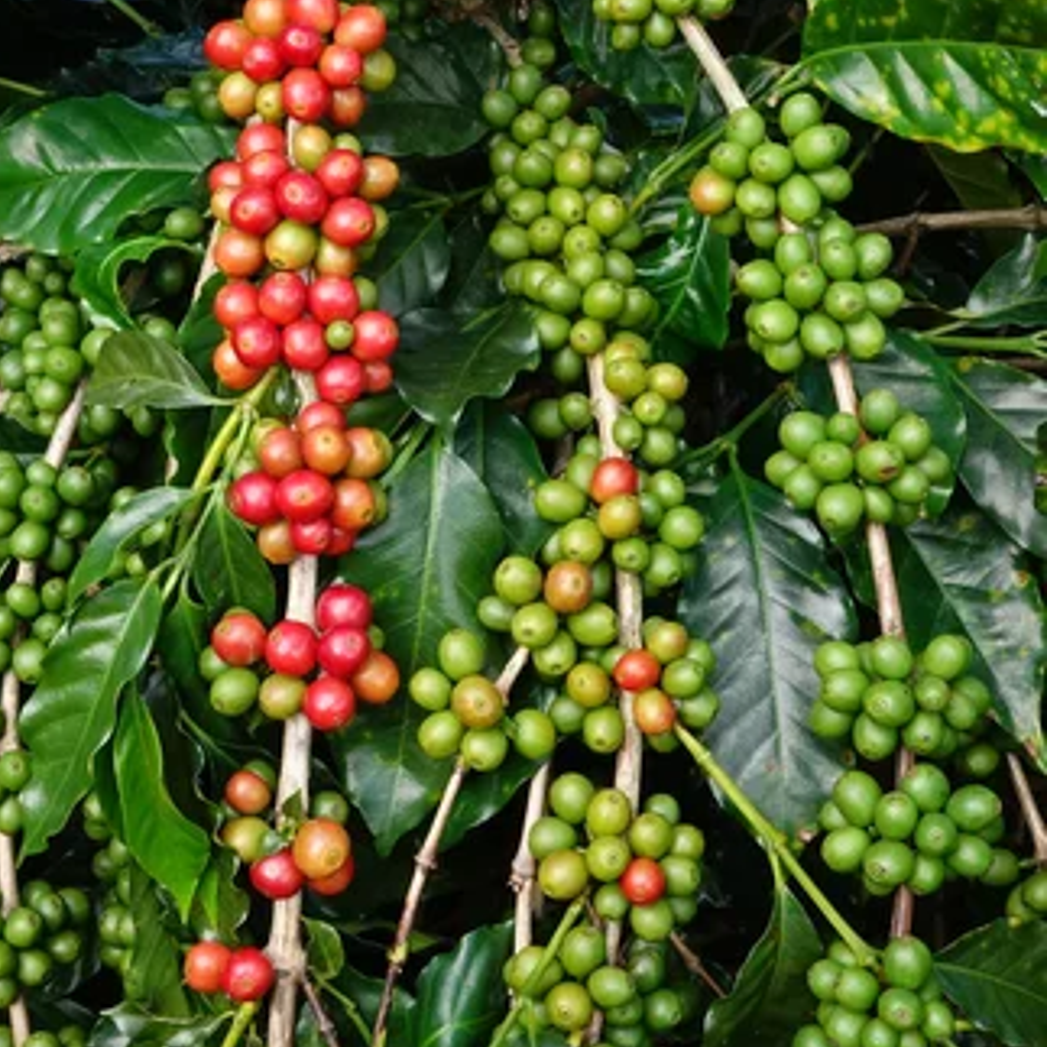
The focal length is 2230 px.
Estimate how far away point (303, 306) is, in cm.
65.0
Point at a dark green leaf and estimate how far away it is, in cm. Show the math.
Pixel: (766, 643)
Endpoints: (743, 474), (786, 828)
Apparent span = sqrt((786 - 743)^2 + (828 - 474)^2) = 357 px
Real span ≈ 10.6 cm
Distance = focal length * real span / apparent span = 2230 * 10.6 / 357 = 66.2 cm
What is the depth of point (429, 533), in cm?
66.6
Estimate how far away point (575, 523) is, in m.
0.641
